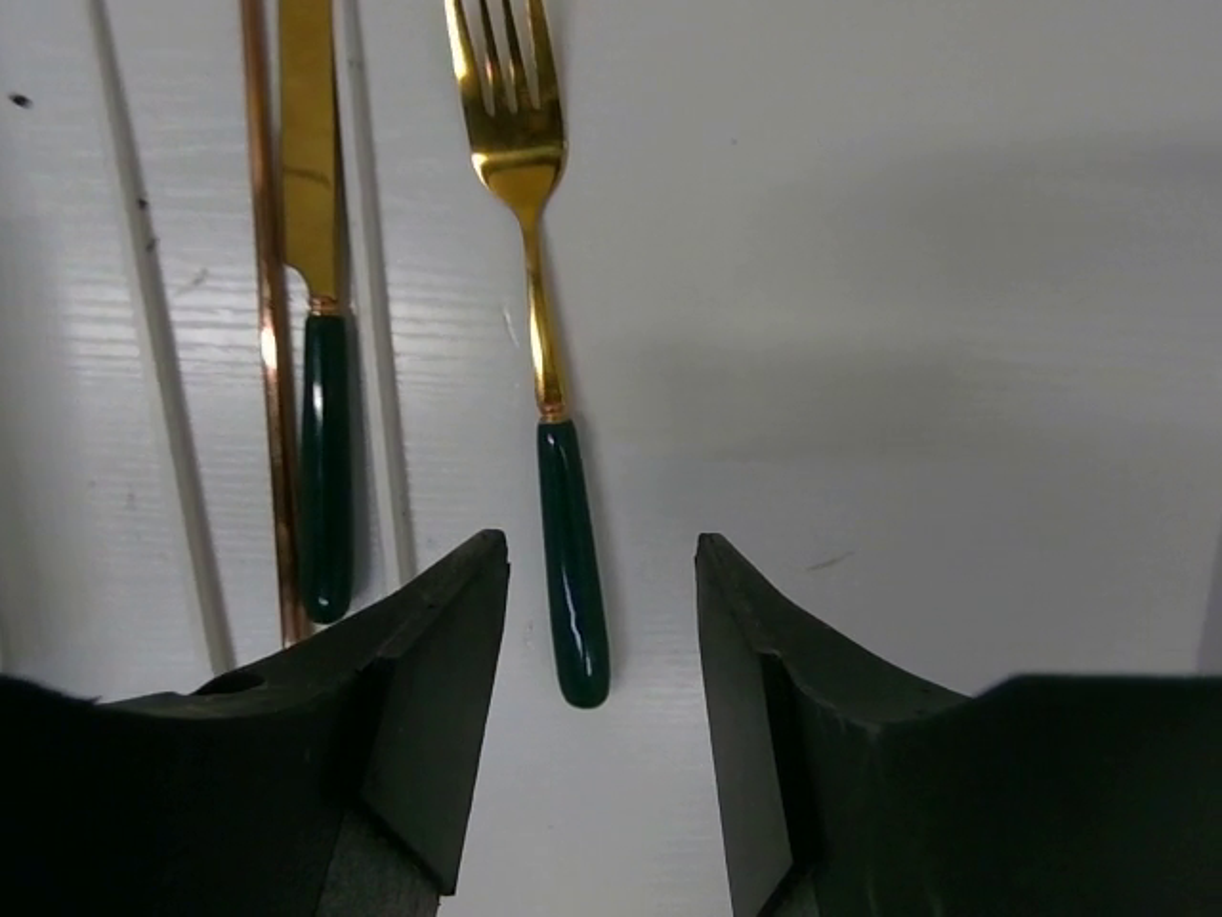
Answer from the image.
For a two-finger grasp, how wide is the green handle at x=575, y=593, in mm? 13
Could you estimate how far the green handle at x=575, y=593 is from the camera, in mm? 200
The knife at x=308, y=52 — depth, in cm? 17.7
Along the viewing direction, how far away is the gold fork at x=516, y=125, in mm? 181
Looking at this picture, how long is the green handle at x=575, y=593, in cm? 8.0
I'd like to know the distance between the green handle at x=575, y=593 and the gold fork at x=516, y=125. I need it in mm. 119
